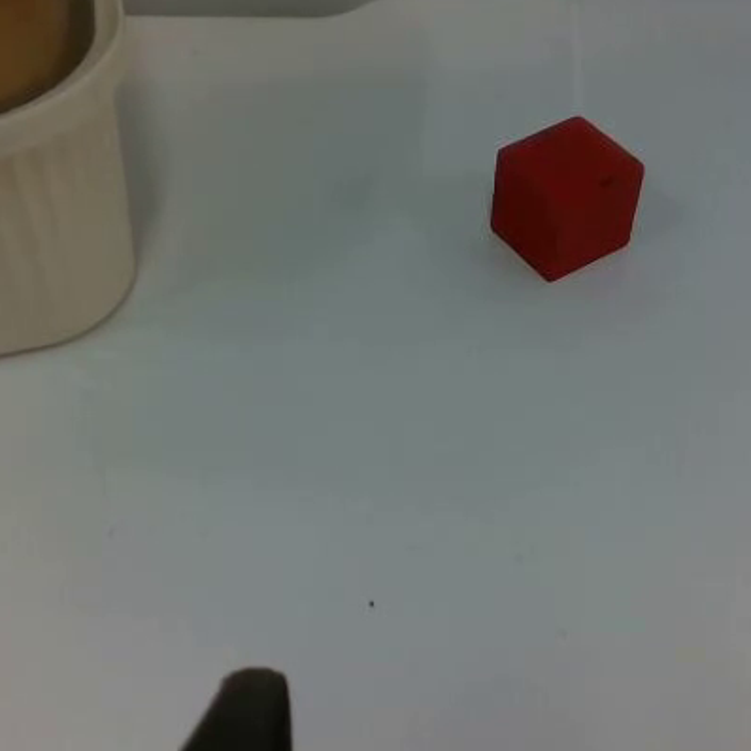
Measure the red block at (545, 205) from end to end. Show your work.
True size ≈ 7.9 cm
Edge pixels: (494, 231), (638, 161)
Size in the image = √((638 − 494)² + (231 − 161)²) = 160 px
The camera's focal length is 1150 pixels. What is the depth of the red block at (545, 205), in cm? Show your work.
Depth = focal length × true size ÷ size in the image = 1150 × 7.9 ÷ 160 = 56.8 cm
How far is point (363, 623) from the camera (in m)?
0.445
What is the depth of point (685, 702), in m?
0.418
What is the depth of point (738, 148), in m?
0.636
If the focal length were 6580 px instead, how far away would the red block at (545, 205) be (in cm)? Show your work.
Depth = focal length × true size ÷ size in the image = 6580 × 7.9 ÷ 160 = 324.9 cm
